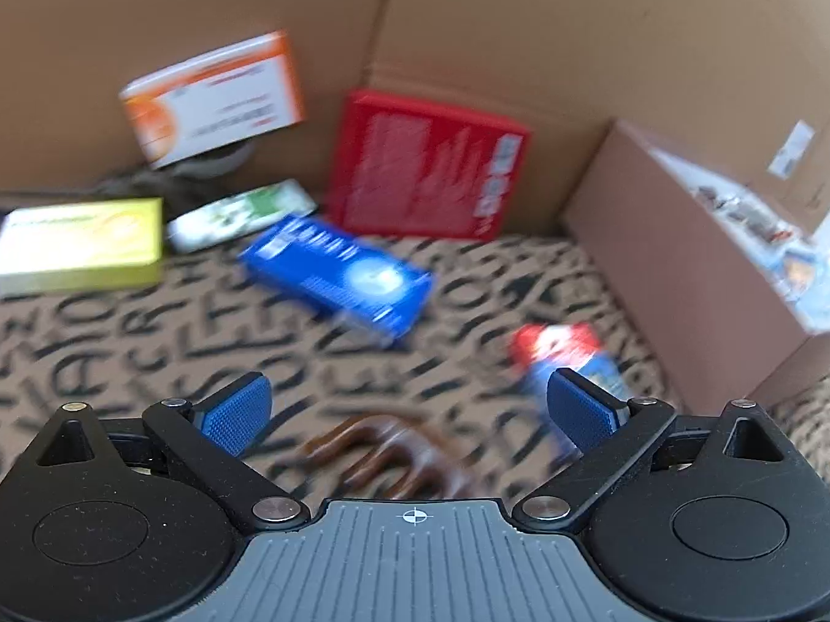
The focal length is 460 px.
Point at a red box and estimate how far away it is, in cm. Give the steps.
Pixel: (421, 169)
Endpoints: (417, 235), (440, 104)
Apparent size = sqrt((440 - 417)^2 + (235 - 104)^2) = 133 px
Real size ≈ 9.8 cm
Distance = focal length * real size / apparent size = 460 * 9.8 / 133 = 33.9 cm
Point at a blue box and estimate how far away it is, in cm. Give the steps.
Pixel: (312, 260)
Endpoints: (260, 235), (420, 312)
Apparent size = sqrt((420 - 260)^2 + (312 - 235)^2) = 178 px
Real size ≈ 10.9 cm
Distance = focal length * real size / apparent size = 460 * 10.9 / 178 = 28.2 cm
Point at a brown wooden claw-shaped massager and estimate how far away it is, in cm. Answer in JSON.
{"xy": [438, 473], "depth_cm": 19.9}
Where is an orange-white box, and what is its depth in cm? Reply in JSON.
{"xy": [237, 91], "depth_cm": 27.0}
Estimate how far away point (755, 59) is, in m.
0.35
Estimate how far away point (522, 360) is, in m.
0.28
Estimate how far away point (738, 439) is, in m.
0.07
